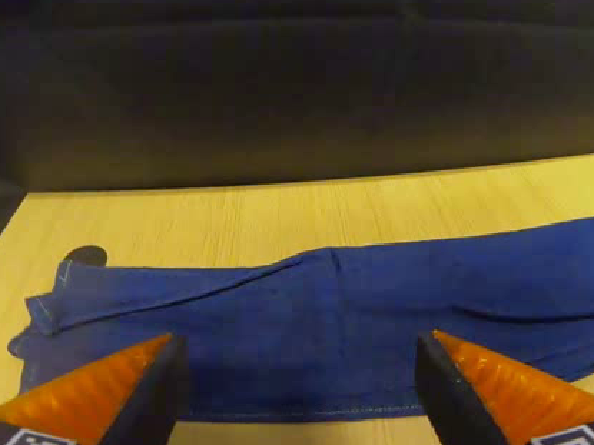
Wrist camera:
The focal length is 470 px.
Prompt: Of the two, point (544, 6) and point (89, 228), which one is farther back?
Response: point (89, 228)

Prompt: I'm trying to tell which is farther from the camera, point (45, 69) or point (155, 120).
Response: point (155, 120)

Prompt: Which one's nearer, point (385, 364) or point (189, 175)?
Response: point (385, 364)

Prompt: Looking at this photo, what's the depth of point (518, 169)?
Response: ~23.9 inches

